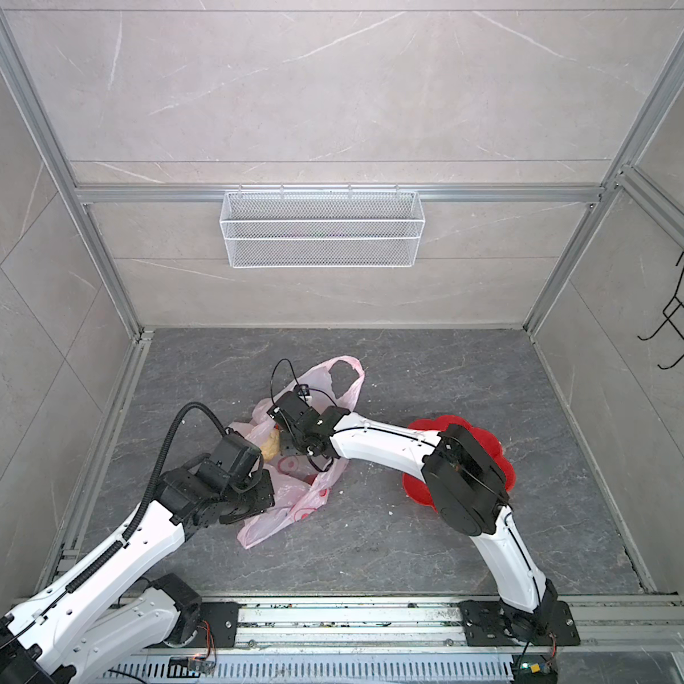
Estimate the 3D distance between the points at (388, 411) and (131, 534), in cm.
70.1
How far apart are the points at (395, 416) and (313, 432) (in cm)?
40.4
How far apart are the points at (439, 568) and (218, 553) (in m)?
0.440
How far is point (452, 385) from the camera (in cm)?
110.8
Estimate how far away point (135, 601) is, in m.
0.604
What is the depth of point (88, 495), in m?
0.932
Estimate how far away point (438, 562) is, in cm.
82.3
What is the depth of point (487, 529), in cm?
55.0
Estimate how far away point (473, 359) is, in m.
1.160
